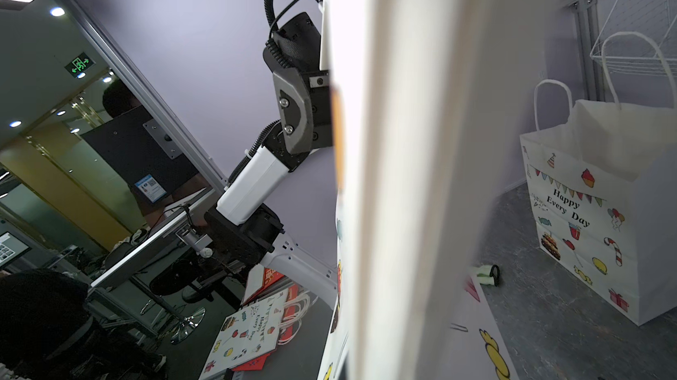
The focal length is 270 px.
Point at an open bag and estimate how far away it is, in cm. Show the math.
Position in the image: (572, 208)
Edge pixels: (614, 307), (633, 104)
Apparent size = √((633 - 614)² + (307 - 104)²) = 204 px
Real size ≈ 30.8 cm
Distance from the camera = focal length × real size / apparent size = 270 × 30.8 / 204 = 40.8 cm
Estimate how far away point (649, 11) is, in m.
0.53
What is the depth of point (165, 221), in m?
0.82
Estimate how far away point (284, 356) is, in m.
0.75
